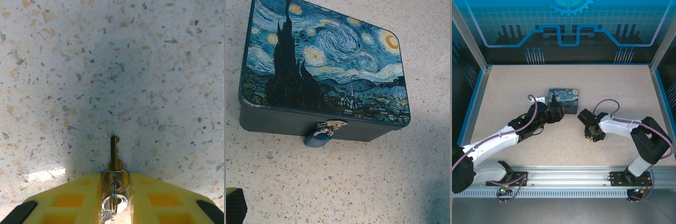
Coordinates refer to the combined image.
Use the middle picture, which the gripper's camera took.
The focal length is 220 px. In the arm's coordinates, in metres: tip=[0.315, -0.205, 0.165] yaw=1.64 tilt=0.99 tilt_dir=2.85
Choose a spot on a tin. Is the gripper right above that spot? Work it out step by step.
Tin: pixel (330, 59)
Going straight down, the gripper lands at: (277, 209)
Offset right in the image ≈ 0.017 m
Offset up in the image ≈ 0.138 m
Image right, in the arm's axes = (cos(yaw), sin(yaw)) = (cos(1.64), sin(1.64)) = (-0.069, 0.998)
Image up, in the arm's axes = (-sin(yaw), cos(yaw)) = (-0.998, -0.069)
Move = offset right × image right + offset up × image up = 0.017 × (-0.069, 0.998) + 0.138 × (-0.998, -0.069) = (-0.139, 0.007) m
Goal = tip + move = (0.315, -0.205) + (-0.139, 0.007) = (0.176, -0.198) m
Length of the move = √((-0.139)² + 0.007²) = 0.139 m
Lined up (within 0.02 m)? 0.139 ≥ 0.02, so no
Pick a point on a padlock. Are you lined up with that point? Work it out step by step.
Padlock: pixel (319, 137)
Going straight down, the gripper lands at: (277, 209)
Offset right in the image ≈ 0.029 m
Offset up in the image ≈ 0.073 m
Image right, in the arm's axes = (cos(yaw), sin(yaw)) = (cos(1.64), sin(1.64)) = (-0.069, 0.998)
Image up, in the arm's axes = (-sin(yaw), cos(yaw)) = (-0.998, -0.069)
Move = offset right × image right + offset up × image up = 0.029 × (-0.069, 0.998) + 0.073 × (-0.998, -0.069) = (-0.075, 0.024) m
Goal = tip + move = (0.315, -0.205) + (-0.075, 0.024) = (0.240, -0.181) m
Length of the move = √((-0.075)² + 0.024²) = 0.079 m
Lined up (within 0.02 m)? 0.079 ≥ 0.02, so no
